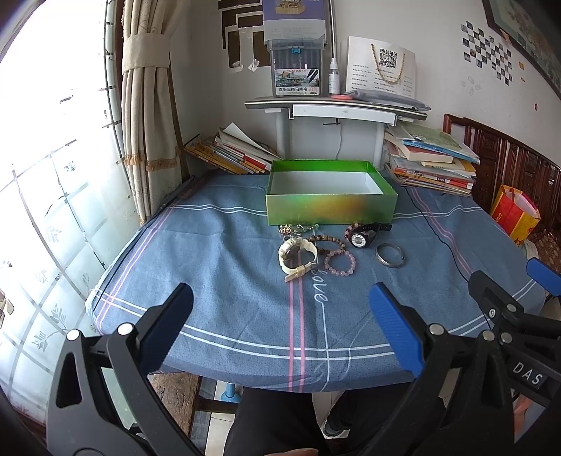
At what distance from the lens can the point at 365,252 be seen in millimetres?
374

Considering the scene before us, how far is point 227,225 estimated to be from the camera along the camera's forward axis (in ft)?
1.50

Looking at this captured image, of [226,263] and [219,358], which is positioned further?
[226,263]

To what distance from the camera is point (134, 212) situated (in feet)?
1.67

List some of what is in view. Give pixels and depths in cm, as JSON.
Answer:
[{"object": "open green box", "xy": [330, 202], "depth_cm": 41.3}, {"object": "marker box", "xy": [297, 75], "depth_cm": 49.3}, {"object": "blue cloth", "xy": [321, 288], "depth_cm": 31.6}, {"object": "jewelry", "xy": [337, 246], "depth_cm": 39.3}]

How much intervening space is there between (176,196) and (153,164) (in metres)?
0.14

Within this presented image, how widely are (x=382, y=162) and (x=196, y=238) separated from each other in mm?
654

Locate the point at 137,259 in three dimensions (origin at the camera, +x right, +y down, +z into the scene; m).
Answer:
(-0.296, 0.077, 0.372)

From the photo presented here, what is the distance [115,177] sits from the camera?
17.64 inches

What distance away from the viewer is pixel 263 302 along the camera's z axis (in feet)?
0.98

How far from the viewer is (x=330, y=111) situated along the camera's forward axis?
42.8cm

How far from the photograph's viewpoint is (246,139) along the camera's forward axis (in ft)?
1.93

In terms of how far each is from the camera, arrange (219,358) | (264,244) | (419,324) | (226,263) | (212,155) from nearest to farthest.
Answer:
1. (419,324)
2. (219,358)
3. (226,263)
4. (264,244)
5. (212,155)

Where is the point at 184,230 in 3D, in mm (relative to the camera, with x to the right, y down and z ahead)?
(-214, 18, 450)

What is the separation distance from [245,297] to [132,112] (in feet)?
1.50

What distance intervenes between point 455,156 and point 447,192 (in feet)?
0.41

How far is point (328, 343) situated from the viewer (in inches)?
9.46

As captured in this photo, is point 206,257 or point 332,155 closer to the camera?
point 206,257
